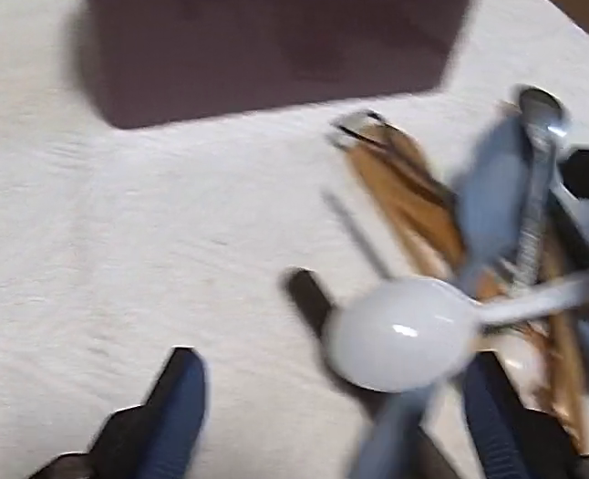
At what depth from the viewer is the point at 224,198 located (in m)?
0.215

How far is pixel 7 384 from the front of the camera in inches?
6.11

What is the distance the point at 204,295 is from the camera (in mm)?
185

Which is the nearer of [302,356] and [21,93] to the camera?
[302,356]

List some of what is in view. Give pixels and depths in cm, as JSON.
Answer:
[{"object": "white spoon", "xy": [402, 334], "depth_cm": 16.3}]

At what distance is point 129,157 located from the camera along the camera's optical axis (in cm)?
22.4

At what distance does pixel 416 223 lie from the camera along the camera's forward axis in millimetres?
212

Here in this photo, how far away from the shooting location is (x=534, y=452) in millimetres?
79

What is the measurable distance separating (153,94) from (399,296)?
0.436ft

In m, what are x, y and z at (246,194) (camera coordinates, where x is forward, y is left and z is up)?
(0.217, 0.019, 0.017)

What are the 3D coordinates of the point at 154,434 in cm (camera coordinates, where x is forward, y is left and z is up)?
(8.6, 2.3, -3.2)

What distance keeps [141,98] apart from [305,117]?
0.246 feet

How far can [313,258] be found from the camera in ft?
0.659

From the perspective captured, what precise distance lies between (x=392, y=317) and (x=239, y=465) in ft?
0.207

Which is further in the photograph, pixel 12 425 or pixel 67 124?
pixel 67 124

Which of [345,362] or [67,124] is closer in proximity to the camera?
[345,362]

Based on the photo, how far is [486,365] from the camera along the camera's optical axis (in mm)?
108

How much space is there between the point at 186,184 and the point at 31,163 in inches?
2.72
